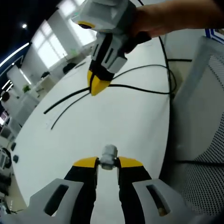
Q1. Depth order question: does the point at (25, 80) come after the point at (178, 55) going away from the camera? (Y/N)
A1. Y.

Q2. how far away is the point at (175, 62) from the camera in this shot
I need it in metres. Roughly is fine.
A2. 1.7 m.

Q3. what is distance of the point at (52, 44) to the camera
I need it in metres. Roughly is fine.
A3. 2.2 m.

Q4. the camera and the point at (48, 76) less than 6 m apart? (Y/N)
A4. Y.

Q5. What is the depth value of the point at (173, 60)? I need it in metres. Roughly is fine.
A5. 1.8 m.

Q6. More than 0.1 m between the camera and the point at (153, 134)? (Y/N)
A6. Y.

Q7. I want to know how far the point at (25, 80) is from the point at (175, 62). I need it in metres. Roughly is fine.
A7. 6.1 m.

